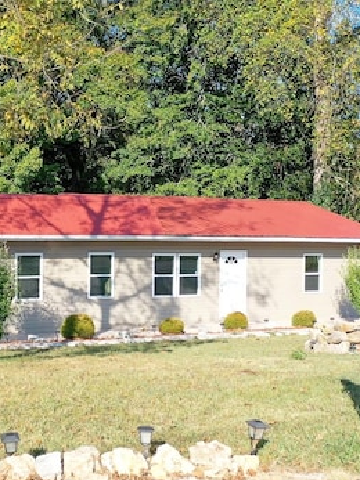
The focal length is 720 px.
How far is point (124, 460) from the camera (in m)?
6.098
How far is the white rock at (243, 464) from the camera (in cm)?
614.5
